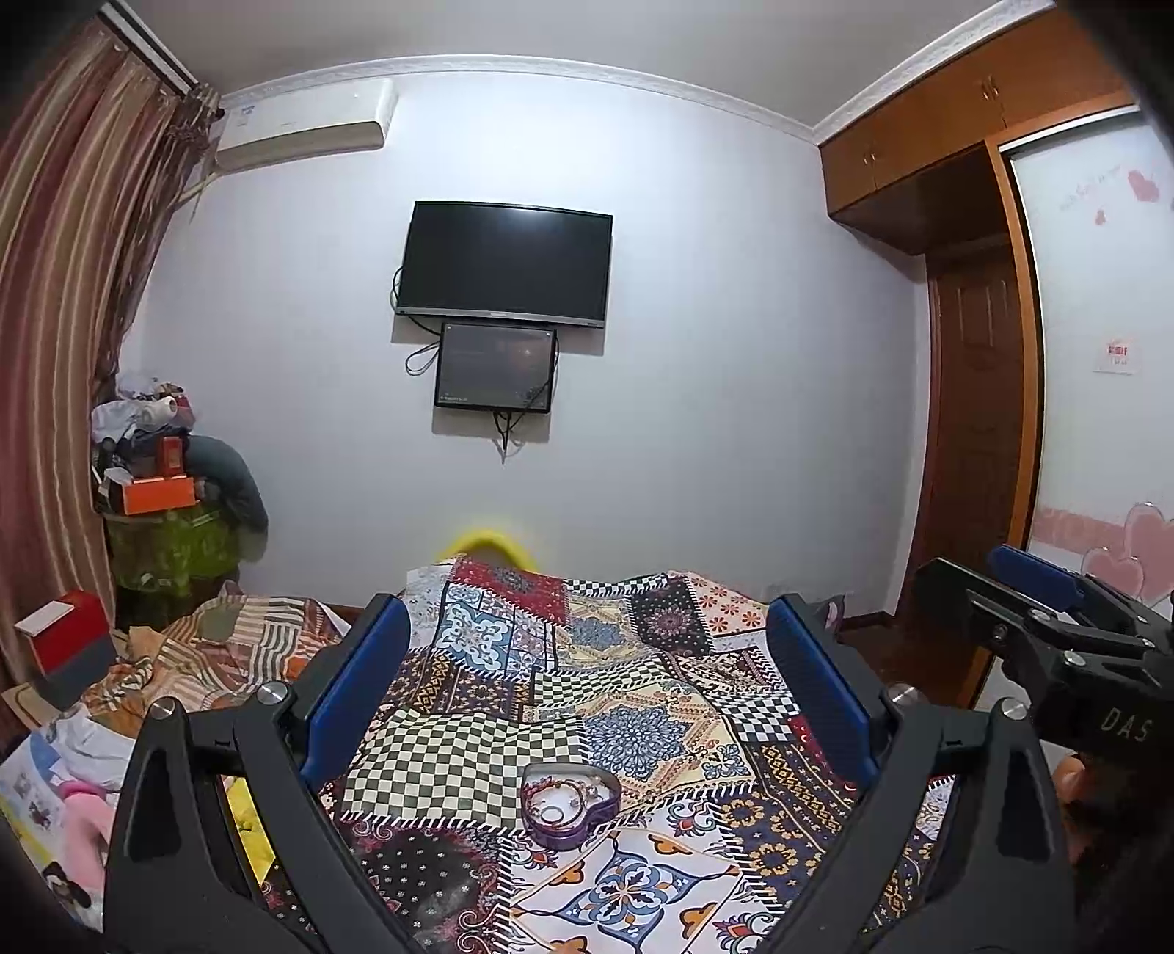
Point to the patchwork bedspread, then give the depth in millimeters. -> [646, 705], 528 mm
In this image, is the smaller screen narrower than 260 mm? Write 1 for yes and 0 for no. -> 0
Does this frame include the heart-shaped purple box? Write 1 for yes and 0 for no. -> 1
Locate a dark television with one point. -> [505, 263]
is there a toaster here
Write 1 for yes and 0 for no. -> 0
